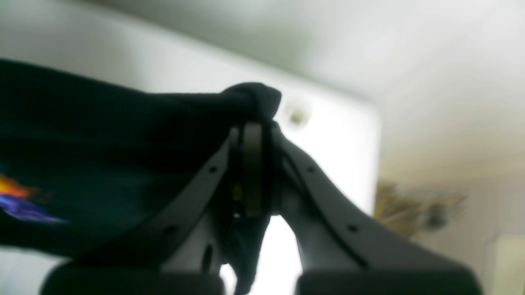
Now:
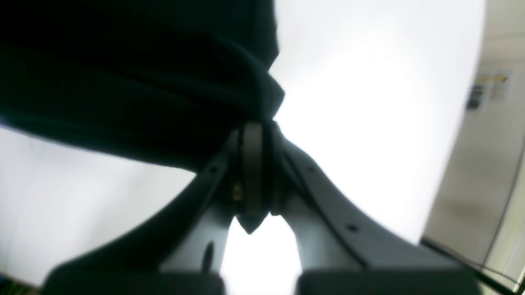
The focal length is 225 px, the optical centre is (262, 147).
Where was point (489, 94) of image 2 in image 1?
[452, 211]
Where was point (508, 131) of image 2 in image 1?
[481, 246]
